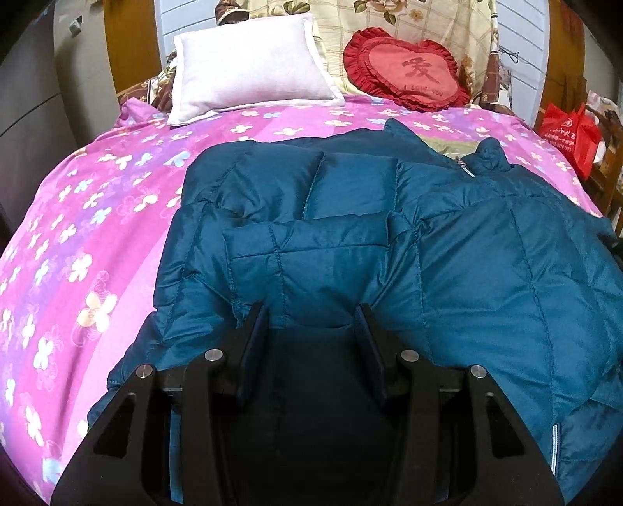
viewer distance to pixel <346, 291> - 0.126 meters
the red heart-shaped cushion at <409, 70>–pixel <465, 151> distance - 0.552 meters
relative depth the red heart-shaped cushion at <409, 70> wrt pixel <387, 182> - 0.383 meters
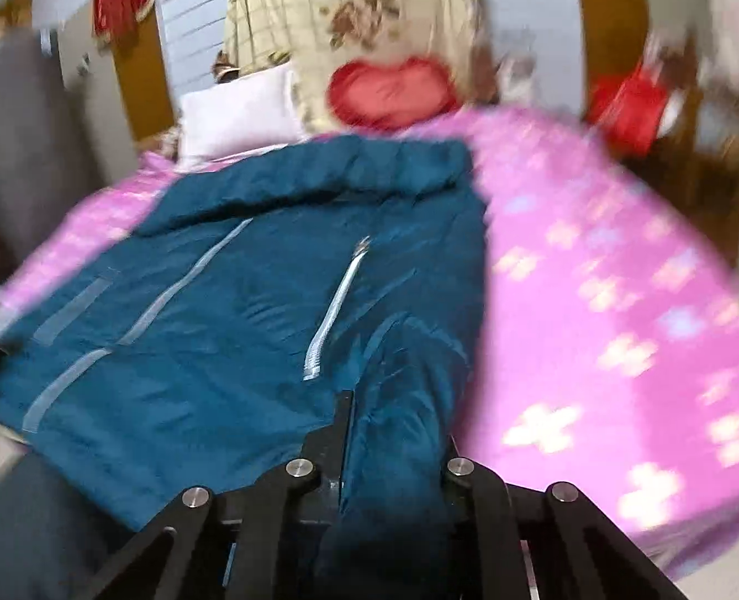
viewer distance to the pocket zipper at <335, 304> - 0.239 meters
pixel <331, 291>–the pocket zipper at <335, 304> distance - 0.018 meters
